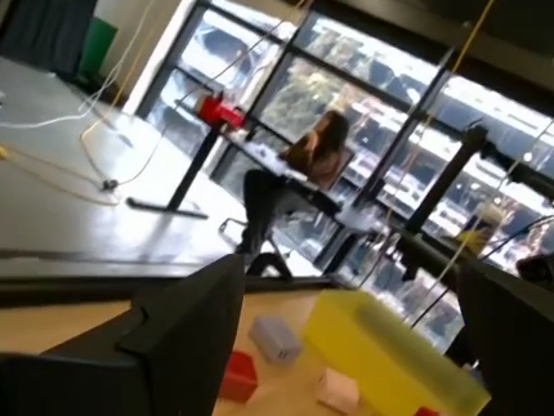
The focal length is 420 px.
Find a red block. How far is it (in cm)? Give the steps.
Location: (238, 384)
Edges: (235, 400), (248, 354)
Apparent size = √((248 − 235)² + (400 − 354)²) = 48 px
Real size ≈ 4.5 cm
Distance from the camera = focal length × real size ÷ apparent size = 420 × 4.5 ÷ 48 = 39.4 cm
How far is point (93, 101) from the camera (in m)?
4.567
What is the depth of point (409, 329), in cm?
73.4
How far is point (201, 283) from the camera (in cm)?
8.5
